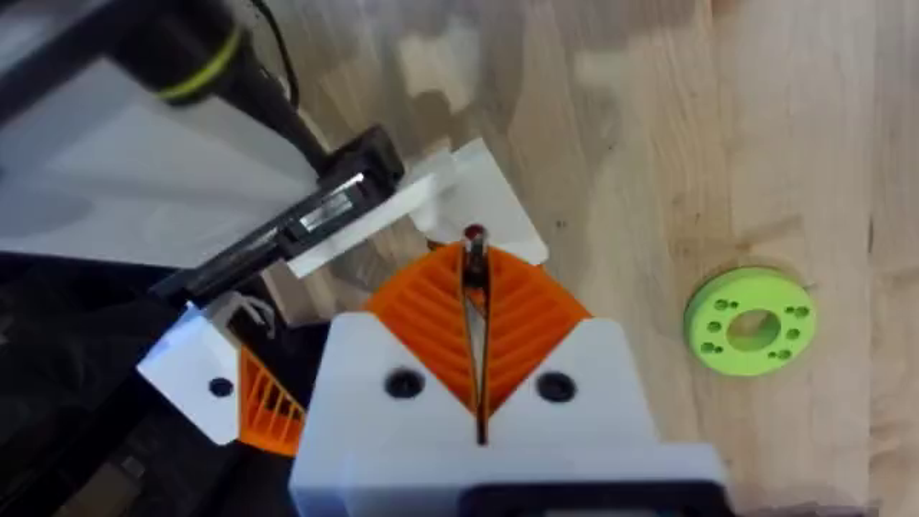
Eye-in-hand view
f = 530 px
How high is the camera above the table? Roughly 36.8 centimetres
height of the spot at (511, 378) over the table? Roughly 28.9 centimetres
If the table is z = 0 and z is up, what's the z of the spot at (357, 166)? Roughly 18.9 centimetres
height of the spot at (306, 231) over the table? Roughly 19.5 centimetres
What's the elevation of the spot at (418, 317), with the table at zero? Roughly 27.2 centimetres
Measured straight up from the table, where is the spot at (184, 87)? Roughly 27.4 centimetres
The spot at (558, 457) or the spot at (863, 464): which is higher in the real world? The spot at (558, 457)
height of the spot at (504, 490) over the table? Roughly 31.5 centimetres
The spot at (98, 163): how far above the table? Roughly 26.2 centimetres
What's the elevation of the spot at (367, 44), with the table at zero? Roughly 0.0 centimetres
